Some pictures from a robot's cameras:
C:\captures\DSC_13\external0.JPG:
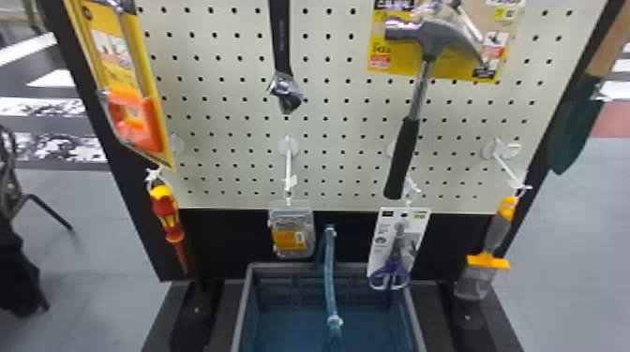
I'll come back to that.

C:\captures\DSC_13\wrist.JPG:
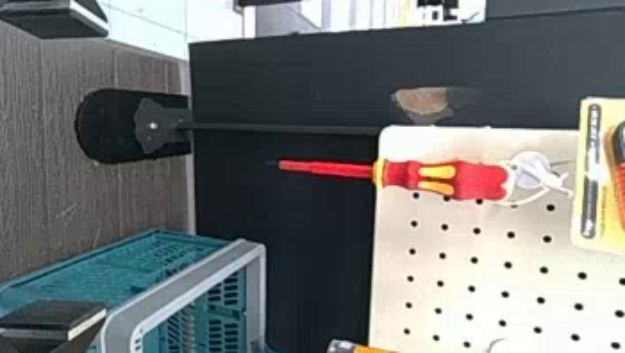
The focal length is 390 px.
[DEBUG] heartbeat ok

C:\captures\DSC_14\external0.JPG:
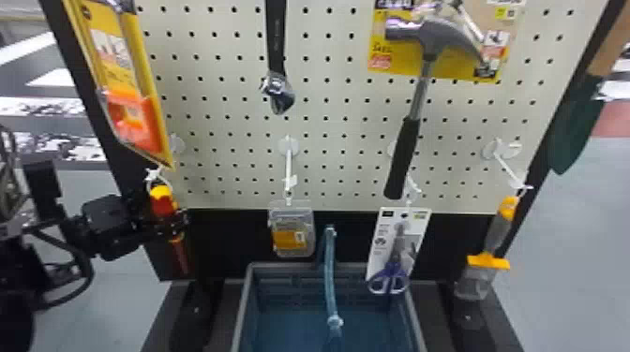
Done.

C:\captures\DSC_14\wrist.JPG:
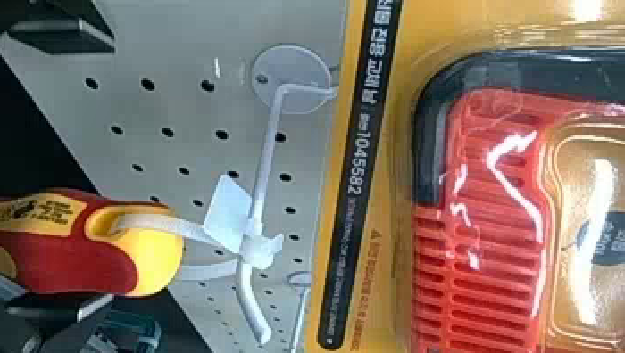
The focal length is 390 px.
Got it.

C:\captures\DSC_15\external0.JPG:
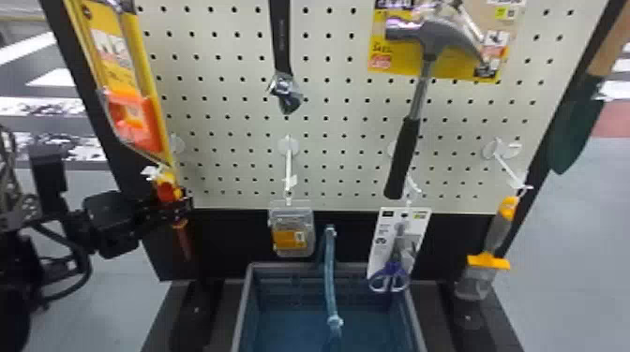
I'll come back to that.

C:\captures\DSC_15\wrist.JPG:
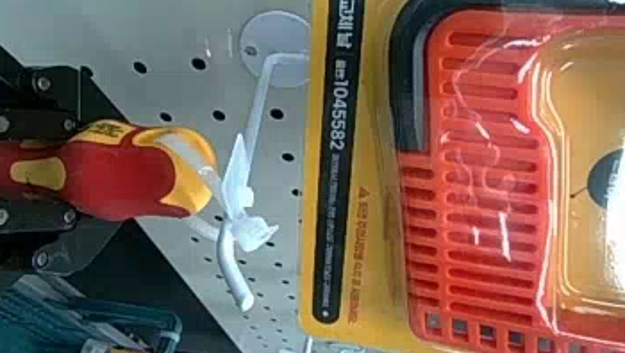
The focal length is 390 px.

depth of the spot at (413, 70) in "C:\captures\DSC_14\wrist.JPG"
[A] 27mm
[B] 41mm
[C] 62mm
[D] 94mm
[D]
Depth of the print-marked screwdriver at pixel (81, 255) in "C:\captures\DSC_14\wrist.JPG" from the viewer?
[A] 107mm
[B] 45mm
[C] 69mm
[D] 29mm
[A]
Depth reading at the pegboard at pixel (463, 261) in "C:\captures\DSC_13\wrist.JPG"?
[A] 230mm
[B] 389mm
[B]
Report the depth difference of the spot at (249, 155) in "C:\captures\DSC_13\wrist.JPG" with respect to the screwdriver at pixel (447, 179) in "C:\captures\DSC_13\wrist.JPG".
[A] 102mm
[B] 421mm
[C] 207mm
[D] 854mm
[C]
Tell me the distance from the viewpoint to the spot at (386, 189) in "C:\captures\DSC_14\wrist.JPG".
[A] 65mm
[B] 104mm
[B]
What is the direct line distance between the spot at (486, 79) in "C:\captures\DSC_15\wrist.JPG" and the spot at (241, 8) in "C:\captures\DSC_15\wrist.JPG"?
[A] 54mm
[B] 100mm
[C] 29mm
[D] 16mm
[B]
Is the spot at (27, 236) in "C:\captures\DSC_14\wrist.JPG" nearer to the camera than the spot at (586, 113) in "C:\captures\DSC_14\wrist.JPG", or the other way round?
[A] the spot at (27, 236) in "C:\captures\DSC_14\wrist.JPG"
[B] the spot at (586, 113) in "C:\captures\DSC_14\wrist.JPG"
[B]
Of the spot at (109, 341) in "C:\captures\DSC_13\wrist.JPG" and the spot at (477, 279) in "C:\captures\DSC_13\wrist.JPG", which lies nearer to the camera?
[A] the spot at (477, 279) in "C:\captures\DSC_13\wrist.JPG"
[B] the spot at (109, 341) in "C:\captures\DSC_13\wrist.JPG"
[B]
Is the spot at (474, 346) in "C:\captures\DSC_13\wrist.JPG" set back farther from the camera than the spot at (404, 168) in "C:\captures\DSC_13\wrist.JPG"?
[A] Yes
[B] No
[A]
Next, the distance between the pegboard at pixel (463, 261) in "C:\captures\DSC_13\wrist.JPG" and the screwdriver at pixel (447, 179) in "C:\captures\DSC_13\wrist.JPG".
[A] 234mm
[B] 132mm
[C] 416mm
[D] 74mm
[B]
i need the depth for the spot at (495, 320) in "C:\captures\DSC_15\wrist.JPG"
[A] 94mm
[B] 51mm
[A]
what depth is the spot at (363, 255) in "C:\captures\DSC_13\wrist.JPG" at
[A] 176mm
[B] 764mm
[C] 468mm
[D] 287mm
[C]
